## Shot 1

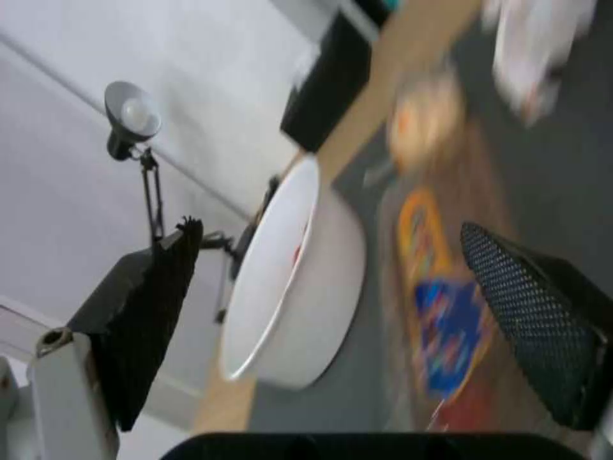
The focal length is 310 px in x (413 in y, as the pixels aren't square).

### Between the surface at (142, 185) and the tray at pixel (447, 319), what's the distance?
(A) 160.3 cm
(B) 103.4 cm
B

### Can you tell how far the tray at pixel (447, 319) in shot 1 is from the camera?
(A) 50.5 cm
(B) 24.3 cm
B

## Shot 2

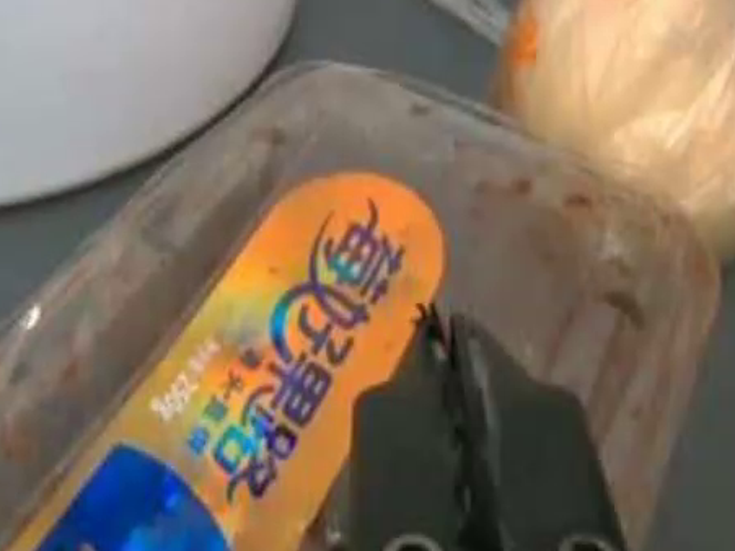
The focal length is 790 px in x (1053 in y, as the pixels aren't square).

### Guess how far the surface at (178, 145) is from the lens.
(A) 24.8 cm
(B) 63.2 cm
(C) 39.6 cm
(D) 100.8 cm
A

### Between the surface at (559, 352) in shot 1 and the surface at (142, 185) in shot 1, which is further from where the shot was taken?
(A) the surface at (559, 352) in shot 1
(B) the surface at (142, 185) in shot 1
B

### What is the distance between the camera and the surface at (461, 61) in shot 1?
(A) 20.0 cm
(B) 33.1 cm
B

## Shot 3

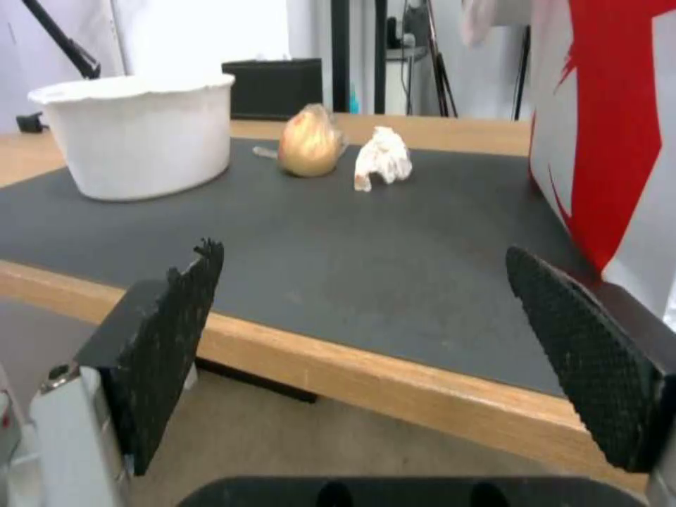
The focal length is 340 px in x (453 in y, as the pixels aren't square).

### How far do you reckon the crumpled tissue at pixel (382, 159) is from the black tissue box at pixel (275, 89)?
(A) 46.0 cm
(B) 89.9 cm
A

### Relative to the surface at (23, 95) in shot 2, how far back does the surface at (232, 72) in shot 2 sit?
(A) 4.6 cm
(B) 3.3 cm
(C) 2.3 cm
A

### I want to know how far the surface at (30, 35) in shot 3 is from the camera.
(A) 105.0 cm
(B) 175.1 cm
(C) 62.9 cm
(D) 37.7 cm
A

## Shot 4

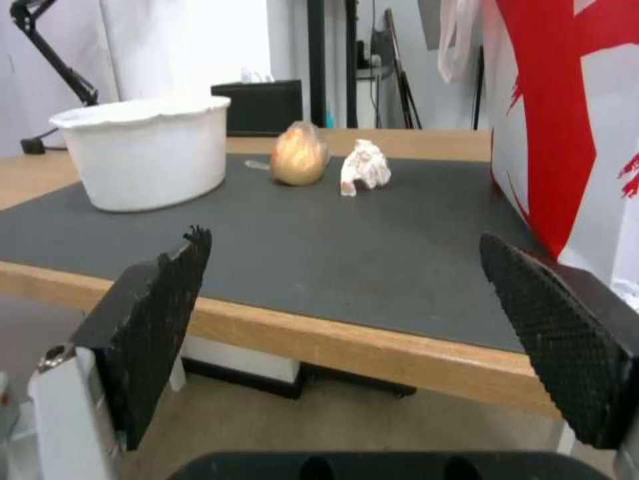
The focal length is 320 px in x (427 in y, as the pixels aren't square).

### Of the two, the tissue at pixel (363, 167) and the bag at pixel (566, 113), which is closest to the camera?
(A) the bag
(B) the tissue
A

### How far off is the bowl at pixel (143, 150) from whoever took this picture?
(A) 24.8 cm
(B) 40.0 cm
B

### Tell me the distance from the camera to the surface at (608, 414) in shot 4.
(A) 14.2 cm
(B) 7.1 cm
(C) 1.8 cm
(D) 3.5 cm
B

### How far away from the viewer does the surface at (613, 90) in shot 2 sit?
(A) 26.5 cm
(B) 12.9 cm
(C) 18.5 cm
C

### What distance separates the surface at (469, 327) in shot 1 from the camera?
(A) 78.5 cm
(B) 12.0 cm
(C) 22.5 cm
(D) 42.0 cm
C

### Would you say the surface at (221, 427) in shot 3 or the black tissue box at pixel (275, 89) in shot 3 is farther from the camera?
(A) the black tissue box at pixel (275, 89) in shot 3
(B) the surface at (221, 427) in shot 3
B

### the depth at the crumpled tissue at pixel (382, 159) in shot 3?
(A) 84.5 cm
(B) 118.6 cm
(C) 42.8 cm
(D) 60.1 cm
C

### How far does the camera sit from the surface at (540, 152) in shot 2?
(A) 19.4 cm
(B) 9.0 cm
A

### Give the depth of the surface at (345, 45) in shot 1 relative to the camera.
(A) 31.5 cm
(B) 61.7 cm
B

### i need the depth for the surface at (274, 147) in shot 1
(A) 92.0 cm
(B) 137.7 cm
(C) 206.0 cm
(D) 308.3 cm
A

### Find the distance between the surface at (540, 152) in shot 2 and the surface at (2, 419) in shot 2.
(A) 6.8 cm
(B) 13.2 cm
B

